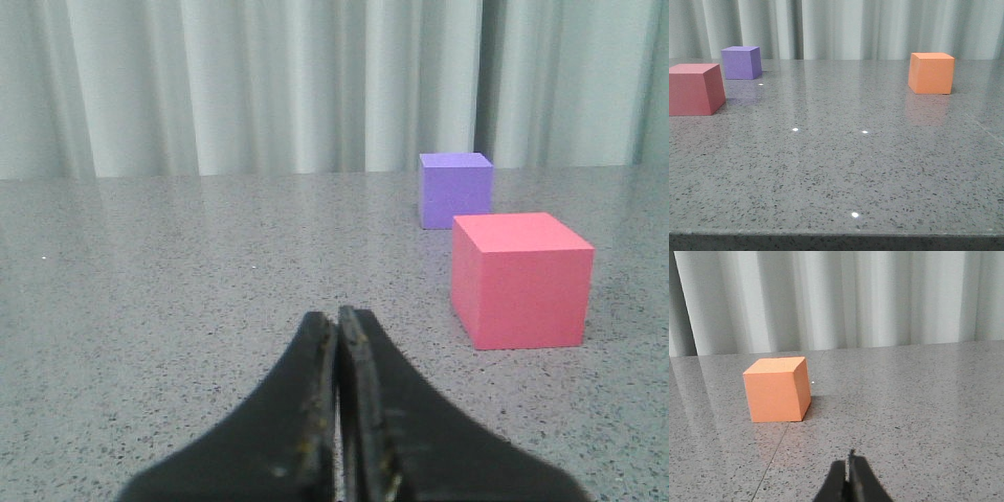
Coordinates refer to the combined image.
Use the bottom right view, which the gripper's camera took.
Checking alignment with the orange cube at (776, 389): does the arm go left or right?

left

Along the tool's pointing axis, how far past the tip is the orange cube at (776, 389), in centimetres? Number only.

25.8

